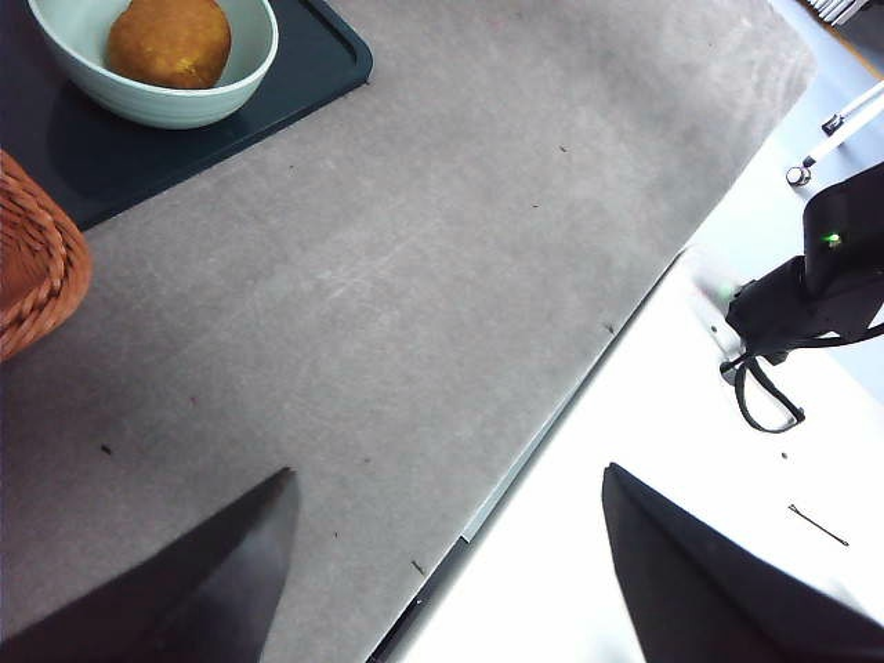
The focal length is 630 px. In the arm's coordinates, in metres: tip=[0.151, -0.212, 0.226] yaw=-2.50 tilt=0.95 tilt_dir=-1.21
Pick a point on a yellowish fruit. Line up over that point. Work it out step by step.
Yellowish fruit: pixel (170, 39)
Going straight down, the gripper lands at: (290, 615)
Offset right in the picture ≈ -0.109 m
Offset up in the picture ≈ 0.270 m
Picture right, in the arm's axes = (cos(yaw), sin(yaw)) = (cos(-2.50), sin(-2.50)) = (-0.801, -0.598)
Picture up, in the arm's axes = (-sin(yaw), cos(yaw)) = (0.598, -0.801)
Move = offset right * picture right + offset up * picture up = -0.109 * (-0.801, -0.598) + 0.270 * (0.598, -0.801) = (0.249, -0.151) m
Goal = tip + move = (0.151, -0.212) + (0.249, -0.151) = (0.400, -0.363) m
Distance to move = sqrt(0.249^2 + (-0.151)^2) = 0.291 m
Lined up before the move (within 0.02 m)? 0.291 >= 0.02, so no
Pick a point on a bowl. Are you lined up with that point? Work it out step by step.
Bowl: pixel (83, 71)
Going straight down, the gripper lands at: (290, 615)
Offset right in the picture ≈ -0.139 m
Offset up in the picture ≈ 0.228 m
Picture right, in the arm's axes = (cos(yaw), sin(yaw)) = (cos(-2.50), sin(-2.50)) = (-0.801, -0.598)
Picture up, in the arm's axes = (-sin(yaw), cos(yaw)) = (0.598, -0.801)
Move = offset right * picture right + offset up * picture up = -0.139 * (-0.801, -0.598) + 0.228 * (0.598, -0.801) = (0.248, -0.100) m
Goal = tip + move = (0.151, -0.212) + (0.248, -0.100) = (0.399, -0.312) m
Distance to move = sqrt(0.248^2 + (-0.100)^2) = 0.267 m
Lined up (within 0.02 m)? 0.267 >= 0.02, so no
